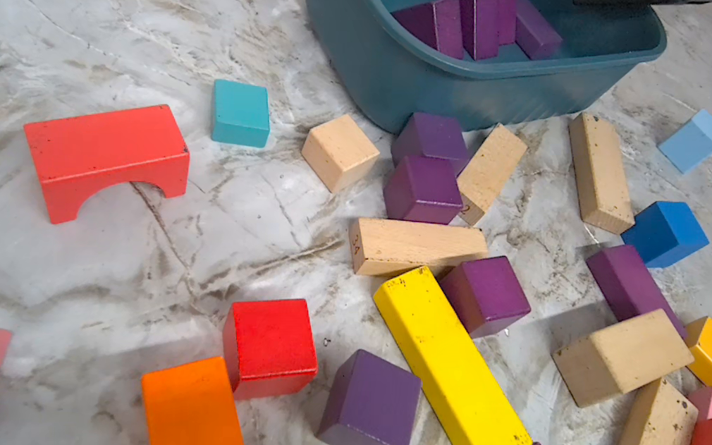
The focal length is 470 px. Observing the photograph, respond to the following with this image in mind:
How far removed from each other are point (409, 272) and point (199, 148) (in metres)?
0.12

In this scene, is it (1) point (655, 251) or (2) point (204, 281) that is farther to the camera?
(1) point (655, 251)

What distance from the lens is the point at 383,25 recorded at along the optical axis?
0.25 metres

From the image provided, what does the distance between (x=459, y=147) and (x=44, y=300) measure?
8.18 inches

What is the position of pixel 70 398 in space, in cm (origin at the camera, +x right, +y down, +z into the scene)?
(-10.3, 6.0, 16.0)

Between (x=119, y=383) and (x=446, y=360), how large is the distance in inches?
5.36

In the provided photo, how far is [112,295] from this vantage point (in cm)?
18.4

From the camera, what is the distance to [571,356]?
0.25m

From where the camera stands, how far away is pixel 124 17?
0.26 m

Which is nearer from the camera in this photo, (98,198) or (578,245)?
(98,198)

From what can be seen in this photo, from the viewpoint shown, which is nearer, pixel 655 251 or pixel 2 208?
pixel 2 208

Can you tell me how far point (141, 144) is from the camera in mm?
194

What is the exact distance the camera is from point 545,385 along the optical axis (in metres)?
0.25

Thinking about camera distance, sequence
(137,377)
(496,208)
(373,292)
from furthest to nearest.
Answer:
(496,208) → (373,292) → (137,377)

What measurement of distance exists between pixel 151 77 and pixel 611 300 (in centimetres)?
28.4

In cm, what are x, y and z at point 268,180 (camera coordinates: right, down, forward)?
(-4.6, -1.9, 24.3)

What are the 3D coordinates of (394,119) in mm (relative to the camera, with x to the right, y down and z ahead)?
(21, -55, 281)

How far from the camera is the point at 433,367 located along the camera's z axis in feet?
0.69

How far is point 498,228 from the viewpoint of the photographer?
0.29m

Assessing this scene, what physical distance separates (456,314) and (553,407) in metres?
0.07

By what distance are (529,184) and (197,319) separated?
228 mm

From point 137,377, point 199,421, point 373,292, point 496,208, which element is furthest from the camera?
point 496,208

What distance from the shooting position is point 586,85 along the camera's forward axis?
32.3cm
